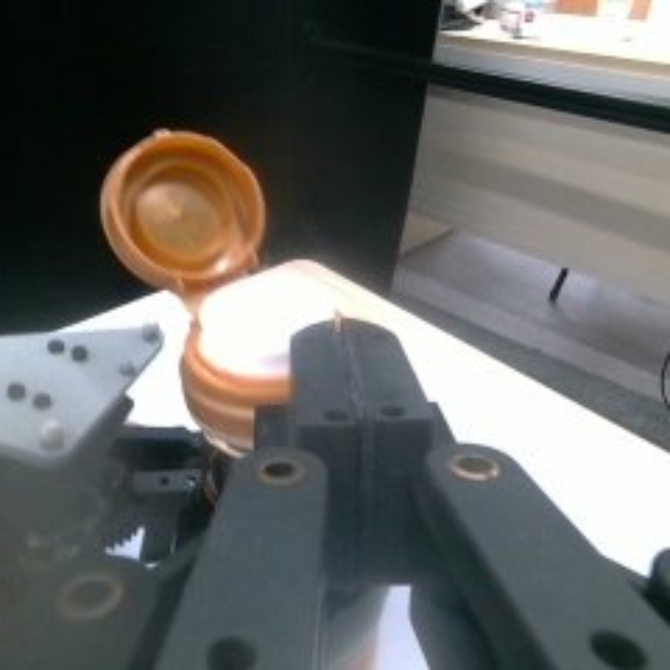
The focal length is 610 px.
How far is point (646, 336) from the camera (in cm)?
167.0
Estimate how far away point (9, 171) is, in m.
0.882
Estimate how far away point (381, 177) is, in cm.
140.0
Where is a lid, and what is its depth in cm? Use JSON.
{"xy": [180, 196], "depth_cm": 14.8}
